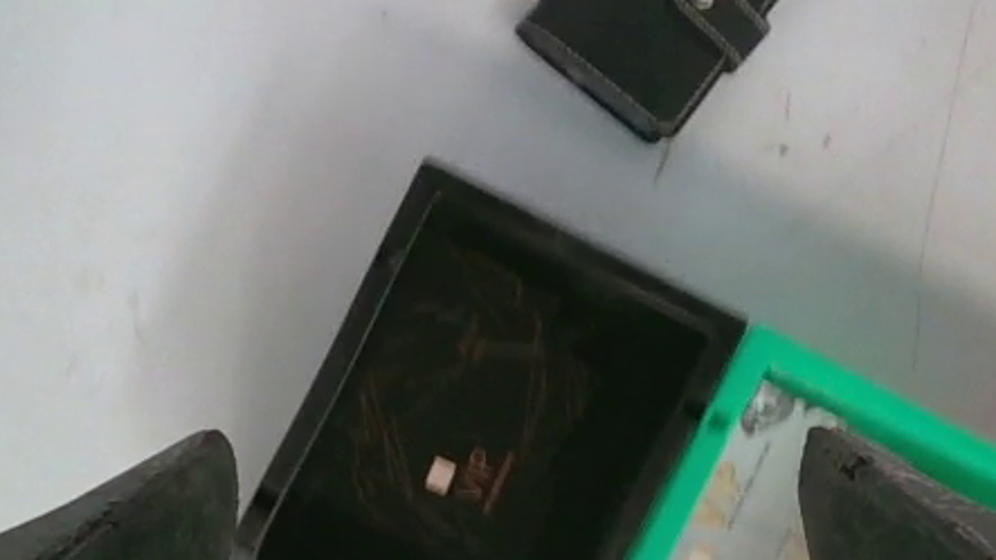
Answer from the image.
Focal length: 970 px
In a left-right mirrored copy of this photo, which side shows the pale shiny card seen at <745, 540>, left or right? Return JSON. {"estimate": "left"}
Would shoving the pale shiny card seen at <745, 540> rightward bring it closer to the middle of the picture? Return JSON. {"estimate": "no"}
